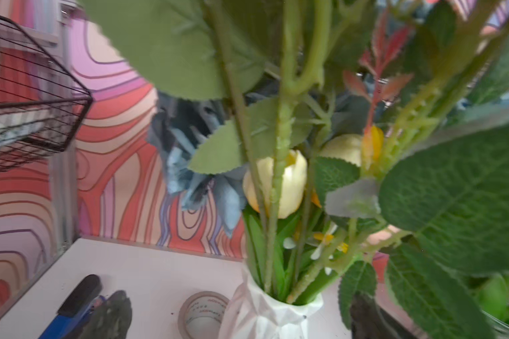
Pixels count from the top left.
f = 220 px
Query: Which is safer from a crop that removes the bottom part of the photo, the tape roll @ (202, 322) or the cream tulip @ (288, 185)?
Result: The cream tulip.
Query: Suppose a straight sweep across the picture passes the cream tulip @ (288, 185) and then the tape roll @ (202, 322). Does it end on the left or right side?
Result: Left.
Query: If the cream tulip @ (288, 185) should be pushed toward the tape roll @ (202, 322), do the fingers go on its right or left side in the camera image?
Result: Right.
